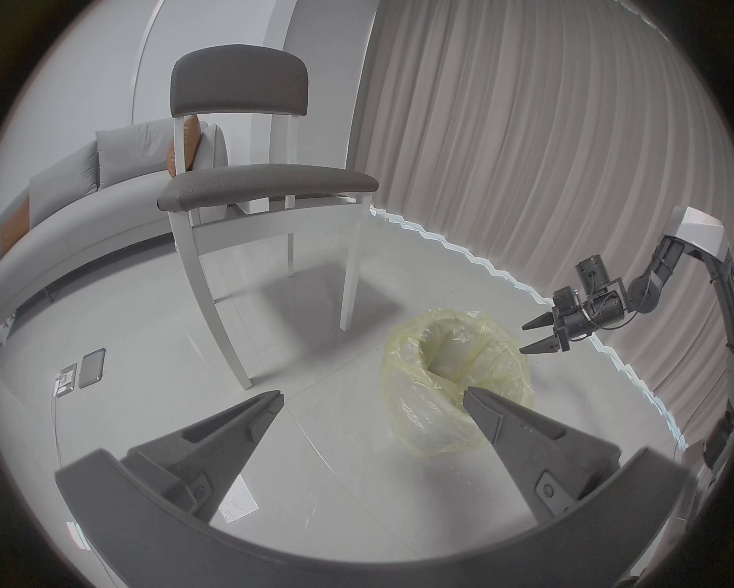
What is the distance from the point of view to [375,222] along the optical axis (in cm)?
162.9

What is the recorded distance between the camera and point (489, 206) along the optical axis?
1.186 metres

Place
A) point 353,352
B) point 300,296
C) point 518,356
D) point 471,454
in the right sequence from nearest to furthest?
point 518,356 → point 471,454 → point 353,352 → point 300,296

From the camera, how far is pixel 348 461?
0.336m

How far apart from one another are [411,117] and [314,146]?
0.954 metres

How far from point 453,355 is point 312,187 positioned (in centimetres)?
42.6

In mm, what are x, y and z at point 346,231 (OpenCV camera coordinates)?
(-150, -451, 1343)

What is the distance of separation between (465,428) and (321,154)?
2.298 meters

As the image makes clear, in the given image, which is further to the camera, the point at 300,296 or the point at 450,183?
the point at 450,183

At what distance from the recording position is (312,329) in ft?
1.995

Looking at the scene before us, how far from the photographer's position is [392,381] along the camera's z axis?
0.282 meters

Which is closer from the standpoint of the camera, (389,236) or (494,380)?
(494,380)

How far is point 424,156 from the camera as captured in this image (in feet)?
4.461

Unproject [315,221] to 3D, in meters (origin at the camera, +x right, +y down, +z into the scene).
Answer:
(-0.094, -0.133, 0.338)

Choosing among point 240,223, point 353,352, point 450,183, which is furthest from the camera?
point 450,183

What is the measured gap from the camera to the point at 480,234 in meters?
1.282

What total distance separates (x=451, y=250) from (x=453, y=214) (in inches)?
11.25

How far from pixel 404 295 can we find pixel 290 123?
0.773 metres

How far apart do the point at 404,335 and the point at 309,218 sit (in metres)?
0.260

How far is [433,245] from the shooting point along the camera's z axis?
4.775 feet

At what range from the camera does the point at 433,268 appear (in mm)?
1108

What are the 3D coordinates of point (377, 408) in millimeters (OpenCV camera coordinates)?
(25, 274, 444)

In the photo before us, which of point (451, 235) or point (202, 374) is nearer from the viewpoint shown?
point (202, 374)
